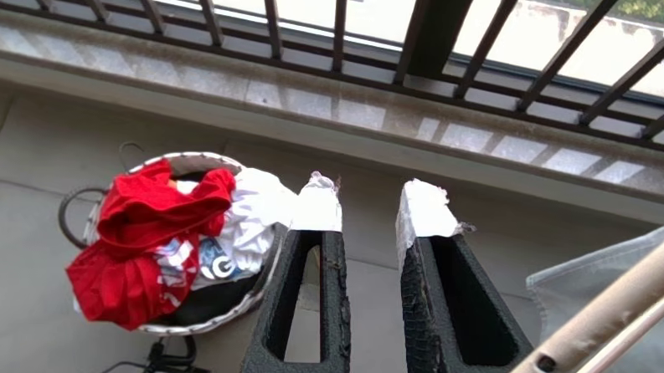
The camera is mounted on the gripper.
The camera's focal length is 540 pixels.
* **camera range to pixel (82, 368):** 1291 millimeters
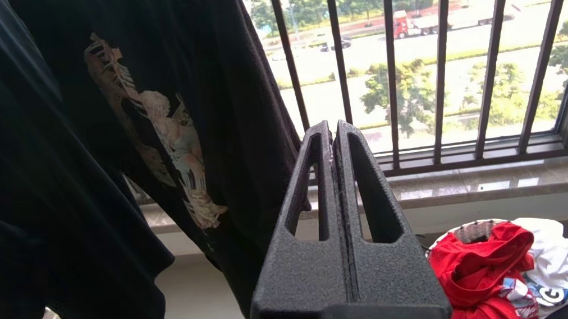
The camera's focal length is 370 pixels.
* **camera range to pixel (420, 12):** 850 millimeters
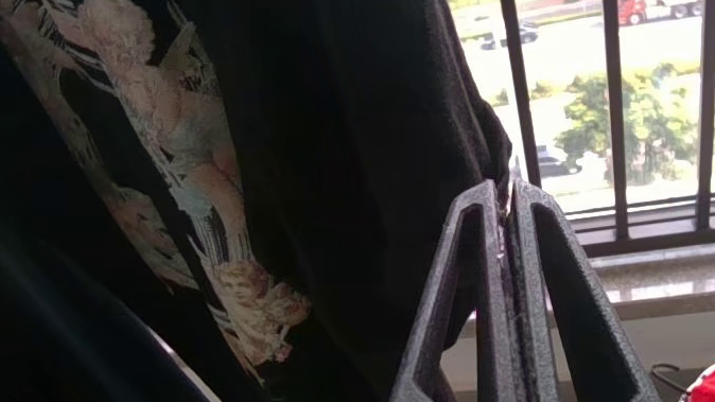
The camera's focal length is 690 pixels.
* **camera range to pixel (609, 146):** 1013 millimeters
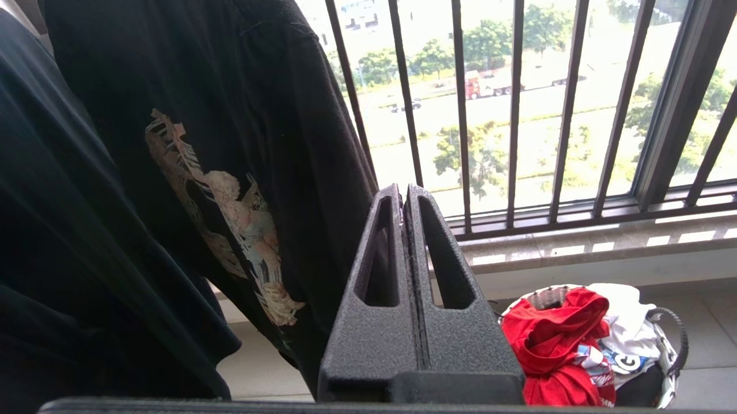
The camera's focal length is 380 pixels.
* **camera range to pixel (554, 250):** 1128 millimeters
